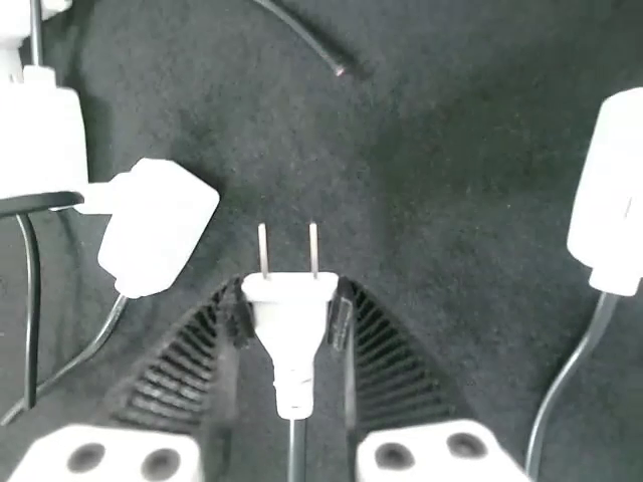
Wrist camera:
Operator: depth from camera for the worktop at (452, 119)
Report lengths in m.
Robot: 0.147 m
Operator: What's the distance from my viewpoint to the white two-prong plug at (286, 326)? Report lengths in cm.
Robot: 12.4 cm
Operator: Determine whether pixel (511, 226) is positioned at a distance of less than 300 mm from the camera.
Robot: yes
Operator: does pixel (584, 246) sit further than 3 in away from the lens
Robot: yes
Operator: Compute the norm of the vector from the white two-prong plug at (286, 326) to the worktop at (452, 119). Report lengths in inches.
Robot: 3.3 in
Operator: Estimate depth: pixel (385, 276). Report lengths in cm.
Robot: 16.4 cm
